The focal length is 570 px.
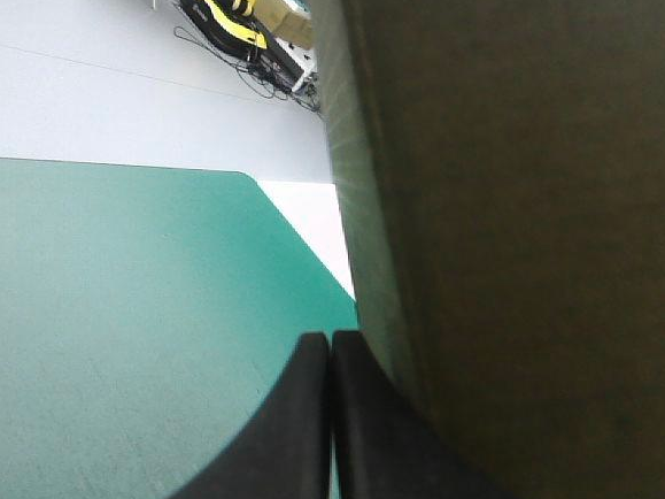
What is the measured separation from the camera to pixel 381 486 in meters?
0.07

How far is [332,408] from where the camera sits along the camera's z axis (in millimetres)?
103

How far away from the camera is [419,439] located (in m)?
0.08

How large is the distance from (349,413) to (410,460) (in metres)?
0.01

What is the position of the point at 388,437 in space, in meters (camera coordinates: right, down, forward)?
(0.008, 0.025, 0.079)

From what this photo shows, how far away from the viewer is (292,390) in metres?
0.09

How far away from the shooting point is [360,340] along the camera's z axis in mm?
111

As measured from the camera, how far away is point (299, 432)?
8.0 cm

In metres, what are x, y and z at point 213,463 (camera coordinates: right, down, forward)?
(-0.015, 0.027, 0.073)

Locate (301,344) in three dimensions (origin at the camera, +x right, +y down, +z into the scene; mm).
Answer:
(-6, 18, 109)

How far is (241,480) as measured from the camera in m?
0.07

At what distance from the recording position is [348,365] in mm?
100

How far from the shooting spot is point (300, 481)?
68 millimetres
